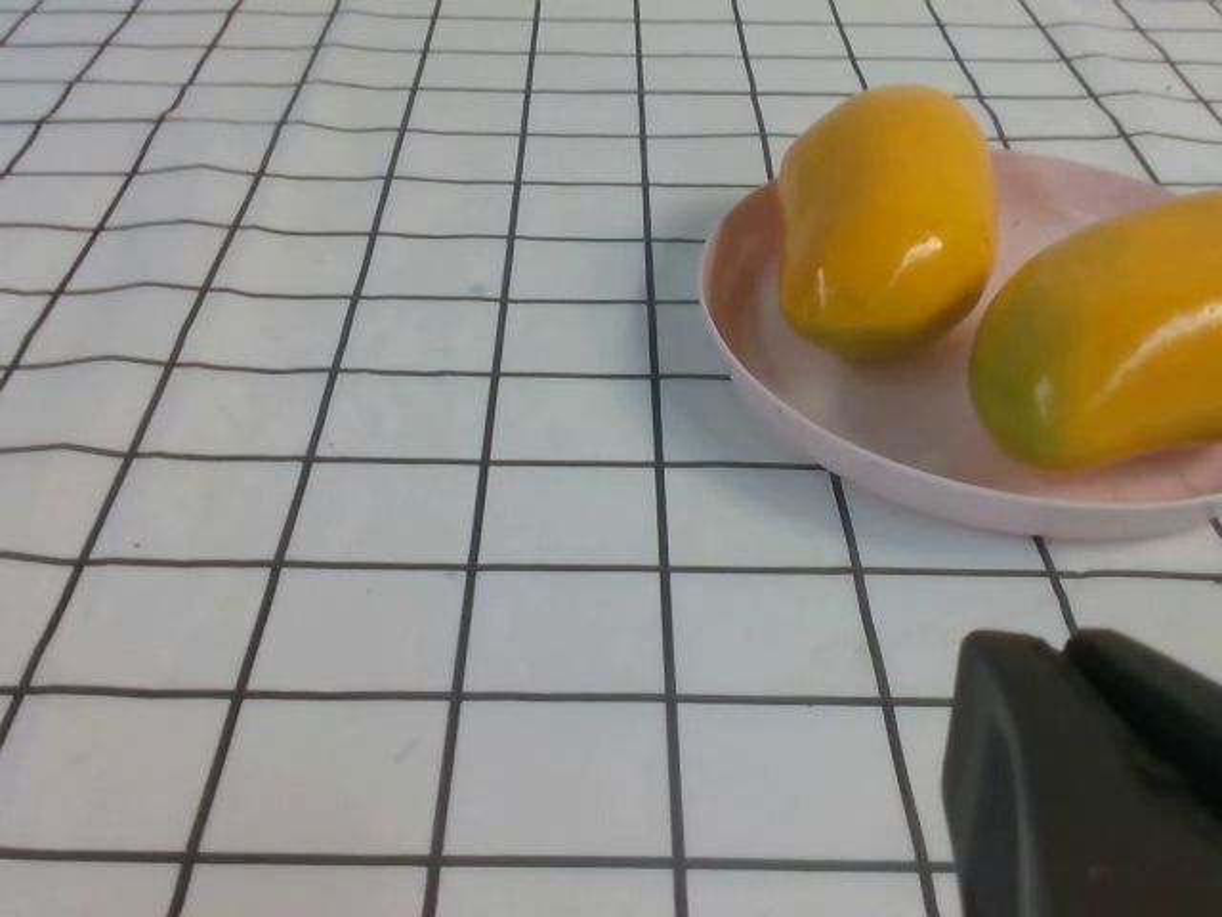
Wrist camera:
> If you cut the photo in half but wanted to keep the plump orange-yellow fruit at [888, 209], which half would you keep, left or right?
right
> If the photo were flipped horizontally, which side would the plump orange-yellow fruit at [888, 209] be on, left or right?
left
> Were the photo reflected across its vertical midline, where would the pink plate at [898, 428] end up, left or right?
left
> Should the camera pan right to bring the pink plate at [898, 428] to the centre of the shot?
yes
